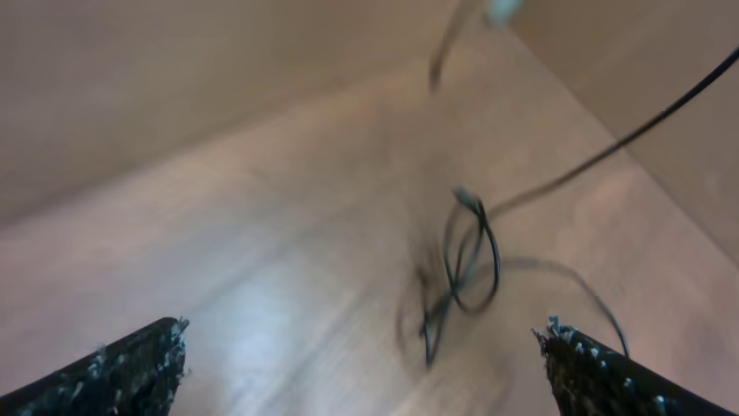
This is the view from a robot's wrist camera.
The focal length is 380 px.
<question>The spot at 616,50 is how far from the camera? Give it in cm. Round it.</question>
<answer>66 cm</answer>
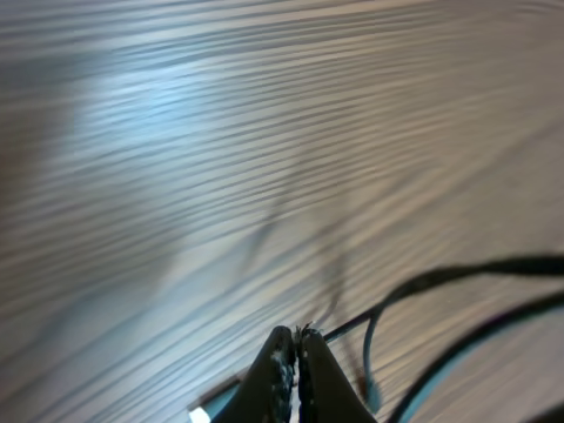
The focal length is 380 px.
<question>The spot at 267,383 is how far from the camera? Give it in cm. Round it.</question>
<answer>6 cm</answer>
